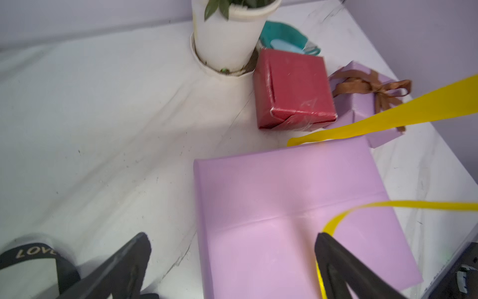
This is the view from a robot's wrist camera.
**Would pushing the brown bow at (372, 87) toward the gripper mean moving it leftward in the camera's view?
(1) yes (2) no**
1

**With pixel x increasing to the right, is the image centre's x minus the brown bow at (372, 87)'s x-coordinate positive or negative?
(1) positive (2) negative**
2

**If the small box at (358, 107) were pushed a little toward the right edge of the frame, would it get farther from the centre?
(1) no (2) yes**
2

